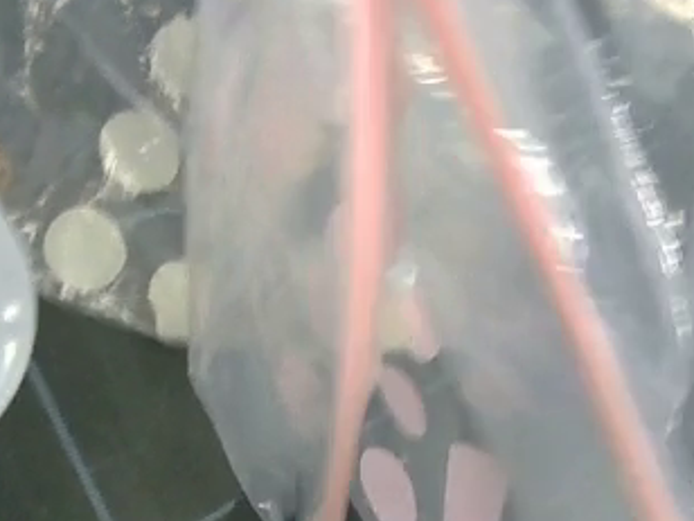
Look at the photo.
Input: Camera-to-spot at pixel (84,89) range? Answer in a sentence.
Output: That's 0.308 m.
Input: Camera-to-spot at pixel (19,43) range? Answer in a sentence.
Output: That's 0.300 m.
Input: Camera-to-spot at pixel (16,447) range? Answer in a sentence.
Output: That's 0.277 m.
Input: Camera-to-spot at pixel (140,364) range? Answer in a sentence.
Output: That's 0.304 m.
Input: Camera-to-spot at pixel (86,355) range? Answer in a sentence.
Output: That's 0.295 m.
Input: Camera-to-spot at pixel (23,391) range? Answer in a sentence.
Output: That's 0.282 m.
Input: Compute the depth of the spot at pixel (50,12) in camera coordinates. Tell me briefly.
Output: 0.307 m or so.
